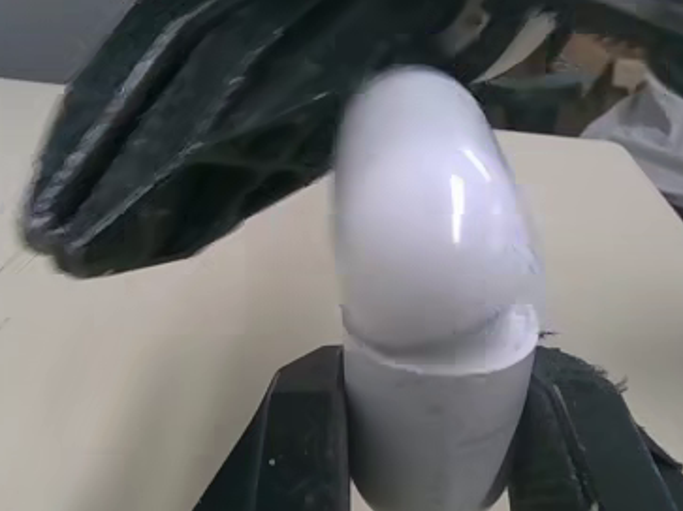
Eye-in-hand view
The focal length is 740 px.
depth from camera for the surface at [388, 459]
[millimeters] A rough figure will do. Spell it out.

seventy-seven millimetres

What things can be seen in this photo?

A glossy white object, black gripper fingers, a pale tabletop and some blurry clutter in the background.

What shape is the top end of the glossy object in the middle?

It is a smooth, rounded dome.

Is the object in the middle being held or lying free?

Held, at its lower part

Measure the straight-line distance from the case located at [433, 342] to the surface at [499, 4]. [millimeters] A rough figure will do. Spell it out.

sixty-six millimetres

Report the depth value at the surface at [66, 102]. [millimeters] A rough figure will do. Spell it out.

eighty-six millimetres

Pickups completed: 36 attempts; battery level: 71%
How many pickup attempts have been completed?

36 attempts

The case located at [433, 342] is how far from the camera? [millimeters] A rough figure will do. Spell it out.

sixty-nine millimetres

